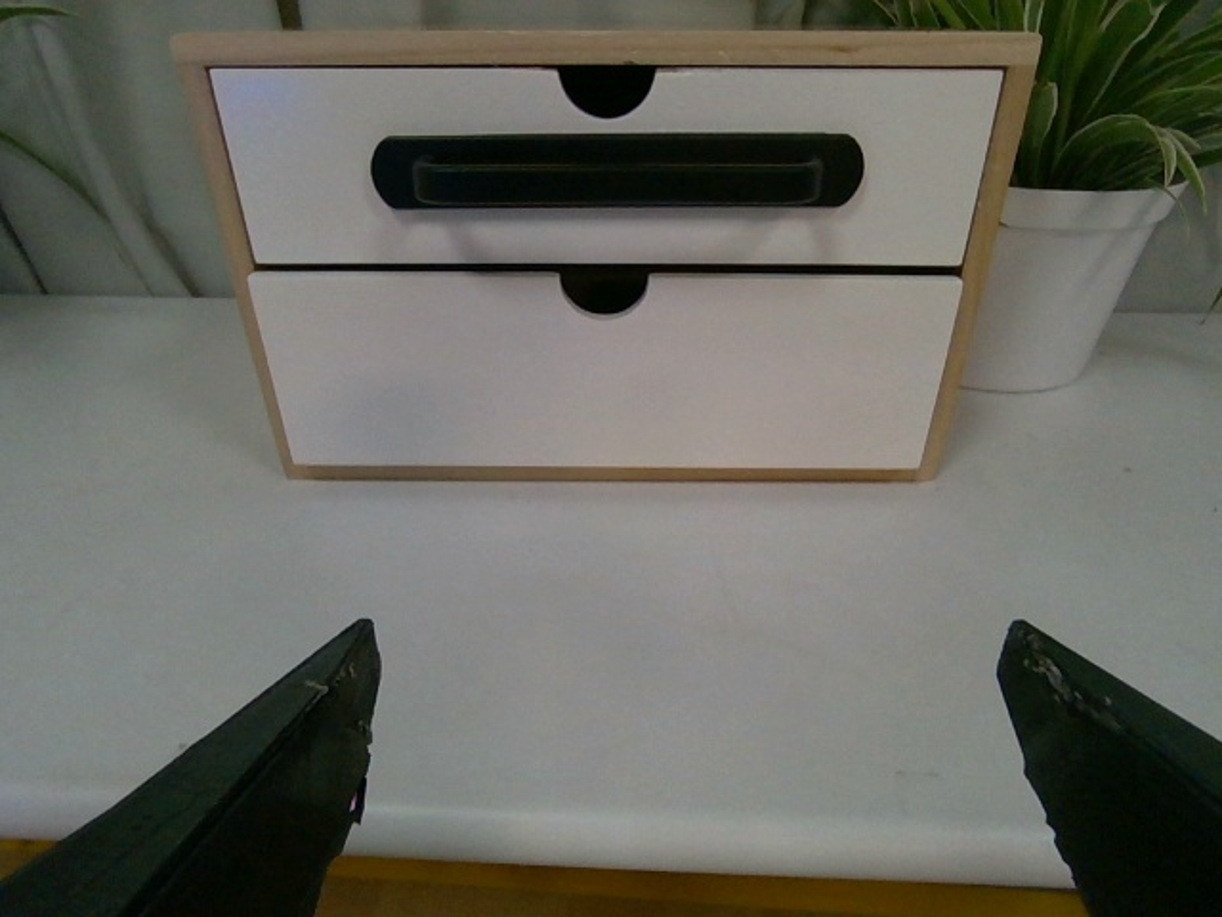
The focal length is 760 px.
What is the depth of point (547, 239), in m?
0.335
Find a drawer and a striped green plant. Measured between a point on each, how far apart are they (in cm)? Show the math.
Drawer: pixel (302, 128), depth ≈ 31.4 cm
Striped green plant: pixel (1127, 100), depth ≈ 42.0 cm
Gap in the image plane ≈ 42.1 cm
Depth gap = 42.0 − 31.4 = 10.6 cm
Distance = √(gap in the image plane² + depth gap²) = √(42.1² + 10.6²) = 43.4 cm
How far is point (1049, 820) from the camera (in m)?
0.091
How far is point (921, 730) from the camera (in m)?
0.269
